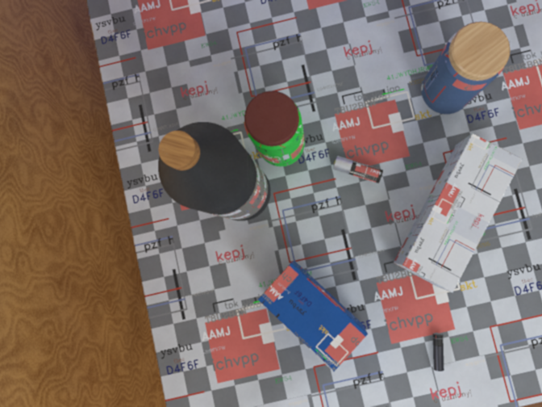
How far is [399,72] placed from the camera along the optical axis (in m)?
0.668

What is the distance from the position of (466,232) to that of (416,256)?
7.2 cm

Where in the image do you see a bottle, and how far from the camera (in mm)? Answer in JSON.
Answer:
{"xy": [212, 172], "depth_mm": 406}

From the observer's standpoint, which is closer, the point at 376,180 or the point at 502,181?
the point at 502,181

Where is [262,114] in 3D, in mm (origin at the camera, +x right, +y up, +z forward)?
(-10, 106, 533)

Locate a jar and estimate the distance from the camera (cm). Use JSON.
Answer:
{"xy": [465, 67], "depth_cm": 51.0}

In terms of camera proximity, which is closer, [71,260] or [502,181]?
[502,181]

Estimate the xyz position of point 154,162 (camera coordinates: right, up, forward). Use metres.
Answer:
(-0.177, 0.062, 0.695)

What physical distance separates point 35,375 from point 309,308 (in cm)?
36.3

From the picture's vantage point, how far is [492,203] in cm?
56.7

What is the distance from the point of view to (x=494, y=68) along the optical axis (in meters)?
0.506

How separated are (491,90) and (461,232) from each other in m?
0.236

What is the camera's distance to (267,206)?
0.671 metres

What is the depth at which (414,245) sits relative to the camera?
0.572 metres

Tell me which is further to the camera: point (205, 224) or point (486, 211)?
point (205, 224)

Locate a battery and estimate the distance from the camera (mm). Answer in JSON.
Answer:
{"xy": [358, 169], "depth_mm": 641}

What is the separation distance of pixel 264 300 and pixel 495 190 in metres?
0.332

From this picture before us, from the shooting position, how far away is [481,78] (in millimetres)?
514

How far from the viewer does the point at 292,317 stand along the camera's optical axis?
0.578 meters

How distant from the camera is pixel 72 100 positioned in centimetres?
88.0
